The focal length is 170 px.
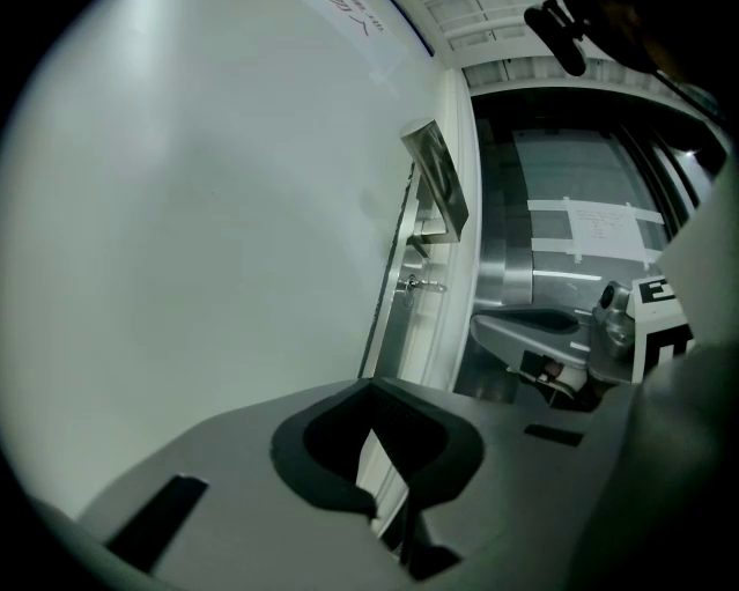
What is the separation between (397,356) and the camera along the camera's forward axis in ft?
0.630

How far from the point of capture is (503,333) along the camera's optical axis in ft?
0.349

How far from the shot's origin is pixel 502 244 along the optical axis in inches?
18.73

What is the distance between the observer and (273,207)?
0.089 m

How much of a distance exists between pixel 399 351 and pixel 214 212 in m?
0.201

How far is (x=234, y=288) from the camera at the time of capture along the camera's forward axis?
0.260ft

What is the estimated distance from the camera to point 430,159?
10.0cm

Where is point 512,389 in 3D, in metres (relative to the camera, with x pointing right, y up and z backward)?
(0.440, -0.290, -0.410)

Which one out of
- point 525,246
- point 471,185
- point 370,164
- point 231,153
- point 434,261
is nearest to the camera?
point 231,153

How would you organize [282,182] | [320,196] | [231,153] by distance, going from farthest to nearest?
[320,196] → [282,182] → [231,153]

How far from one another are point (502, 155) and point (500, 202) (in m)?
0.315

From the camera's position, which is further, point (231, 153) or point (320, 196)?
point (320, 196)

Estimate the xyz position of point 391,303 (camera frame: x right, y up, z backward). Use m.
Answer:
(0.021, -0.008, -0.169)

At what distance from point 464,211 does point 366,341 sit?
0.512 ft

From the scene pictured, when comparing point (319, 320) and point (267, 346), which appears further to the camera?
point (319, 320)

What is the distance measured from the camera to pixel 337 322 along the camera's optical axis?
136 mm

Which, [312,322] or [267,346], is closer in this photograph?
[267,346]

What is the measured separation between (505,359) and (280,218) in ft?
0.593

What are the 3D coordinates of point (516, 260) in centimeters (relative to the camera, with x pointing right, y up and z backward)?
(48.1, 11.3, -46.7)

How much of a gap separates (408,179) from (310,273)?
0.177 m

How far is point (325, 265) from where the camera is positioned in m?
0.122

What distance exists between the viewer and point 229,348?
7.9 centimetres

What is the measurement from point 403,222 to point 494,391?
1.821 ft
